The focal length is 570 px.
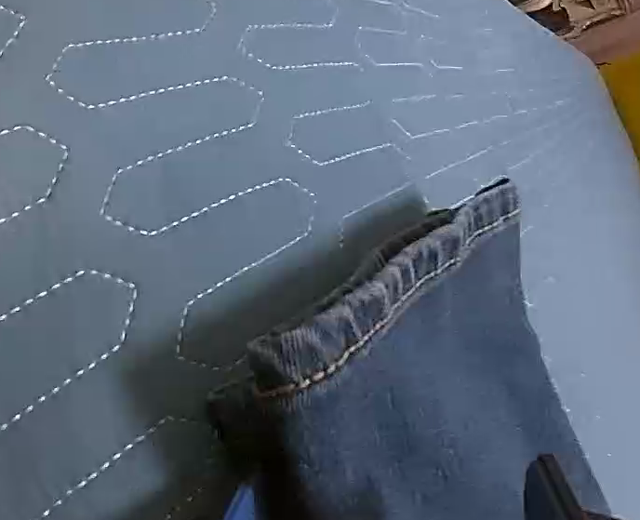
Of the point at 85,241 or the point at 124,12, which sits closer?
the point at 85,241

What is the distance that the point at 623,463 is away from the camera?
0.463 metres

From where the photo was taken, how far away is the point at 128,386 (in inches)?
5.40

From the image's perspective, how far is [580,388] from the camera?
422 millimetres

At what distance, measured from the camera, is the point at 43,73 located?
0.146m

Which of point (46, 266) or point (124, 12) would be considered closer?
point (46, 266)

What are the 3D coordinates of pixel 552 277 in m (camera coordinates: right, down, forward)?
(0.190, 0.012, 0.449)

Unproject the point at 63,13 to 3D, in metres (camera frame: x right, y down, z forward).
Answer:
(-0.081, -0.078, 0.156)

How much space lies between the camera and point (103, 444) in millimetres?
126

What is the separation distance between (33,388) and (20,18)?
10.5cm

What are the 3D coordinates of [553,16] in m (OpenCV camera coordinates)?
(1.086, -1.233, 2.499)

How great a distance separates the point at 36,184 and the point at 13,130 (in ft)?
0.054

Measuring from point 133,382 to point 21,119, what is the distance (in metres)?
0.076

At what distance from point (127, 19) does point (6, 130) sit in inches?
2.64

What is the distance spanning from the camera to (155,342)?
0.487ft

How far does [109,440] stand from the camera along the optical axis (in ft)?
0.417

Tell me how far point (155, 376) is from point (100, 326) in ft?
0.064

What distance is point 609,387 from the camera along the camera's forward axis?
0.491 m

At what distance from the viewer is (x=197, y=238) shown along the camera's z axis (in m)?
0.174

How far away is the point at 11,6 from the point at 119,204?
72mm
